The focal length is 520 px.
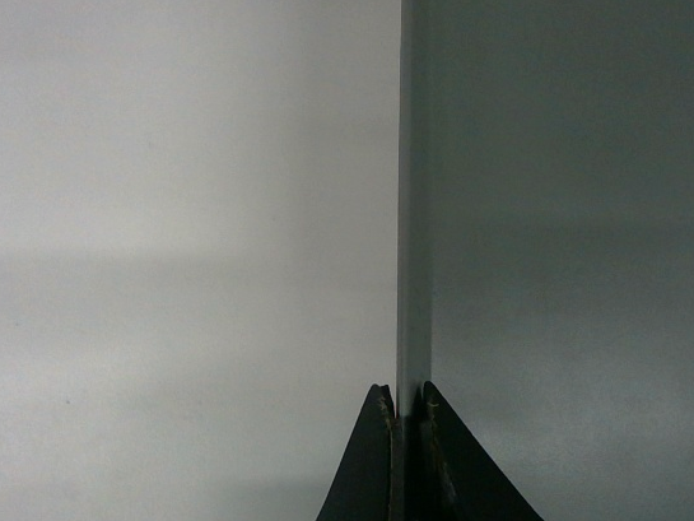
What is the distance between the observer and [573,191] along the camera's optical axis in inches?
4.53

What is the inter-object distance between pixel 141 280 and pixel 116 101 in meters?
0.070

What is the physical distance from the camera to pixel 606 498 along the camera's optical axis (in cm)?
10.1

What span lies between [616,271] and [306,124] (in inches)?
4.98

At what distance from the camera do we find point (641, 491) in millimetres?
102

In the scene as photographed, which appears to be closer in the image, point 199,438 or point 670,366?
point 670,366

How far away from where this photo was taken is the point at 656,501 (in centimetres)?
10.2

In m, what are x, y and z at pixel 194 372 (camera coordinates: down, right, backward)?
(0.040, -0.054, -0.182)

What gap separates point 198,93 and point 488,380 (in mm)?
156

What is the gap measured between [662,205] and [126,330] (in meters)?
0.169

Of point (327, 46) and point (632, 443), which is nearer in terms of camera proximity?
point (632, 443)

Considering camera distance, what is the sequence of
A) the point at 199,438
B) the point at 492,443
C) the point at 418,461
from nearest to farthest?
1. the point at 418,461
2. the point at 492,443
3. the point at 199,438

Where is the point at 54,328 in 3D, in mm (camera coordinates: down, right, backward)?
(24, -104, -183)

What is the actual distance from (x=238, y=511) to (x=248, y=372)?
0.048 meters

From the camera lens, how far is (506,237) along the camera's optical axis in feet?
0.377

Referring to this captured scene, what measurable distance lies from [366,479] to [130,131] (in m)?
0.170

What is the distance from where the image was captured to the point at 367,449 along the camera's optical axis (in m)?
0.077

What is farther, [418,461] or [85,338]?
[85,338]

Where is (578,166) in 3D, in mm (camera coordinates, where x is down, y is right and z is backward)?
(-21, 52, -116)

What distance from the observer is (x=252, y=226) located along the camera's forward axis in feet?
0.631

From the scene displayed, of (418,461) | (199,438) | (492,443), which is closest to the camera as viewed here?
(418,461)

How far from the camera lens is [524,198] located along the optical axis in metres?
0.115

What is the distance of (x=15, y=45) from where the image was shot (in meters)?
0.200
